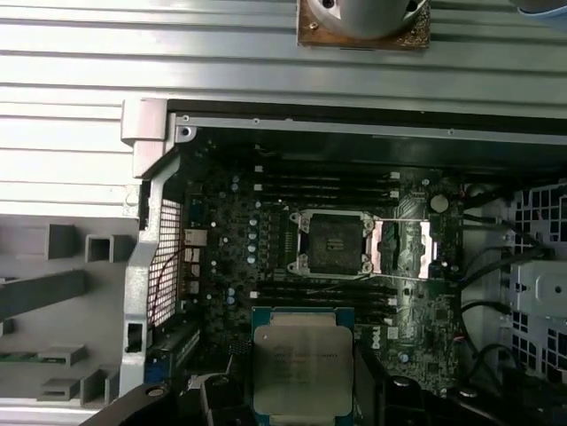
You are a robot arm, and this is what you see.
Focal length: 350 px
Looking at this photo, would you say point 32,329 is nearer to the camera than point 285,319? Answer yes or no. No.
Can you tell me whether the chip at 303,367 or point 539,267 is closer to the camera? The chip at 303,367.
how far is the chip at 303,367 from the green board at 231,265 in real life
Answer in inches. Roughly 9.8 inches.
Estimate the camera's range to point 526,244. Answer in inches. Roughly 15.2 inches.
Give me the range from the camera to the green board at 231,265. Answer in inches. Roughly 15.3 inches.
